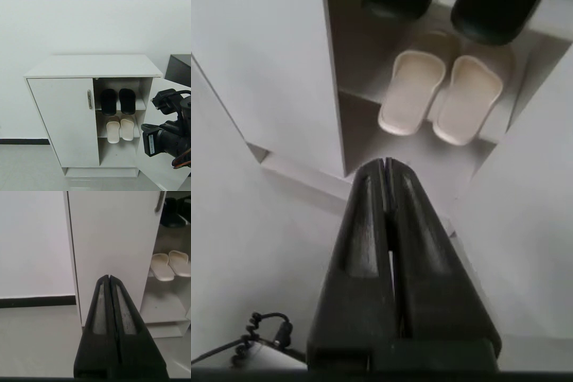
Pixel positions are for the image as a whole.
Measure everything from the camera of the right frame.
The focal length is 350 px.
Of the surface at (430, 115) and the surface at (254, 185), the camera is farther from the surface at (254, 185).
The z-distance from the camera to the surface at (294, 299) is 891 mm.
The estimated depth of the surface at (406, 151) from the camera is 850 mm.
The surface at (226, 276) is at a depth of 902 mm.
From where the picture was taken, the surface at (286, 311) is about 883 mm away.
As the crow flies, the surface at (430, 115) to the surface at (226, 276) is 682 mm.
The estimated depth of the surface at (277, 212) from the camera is 951 mm.
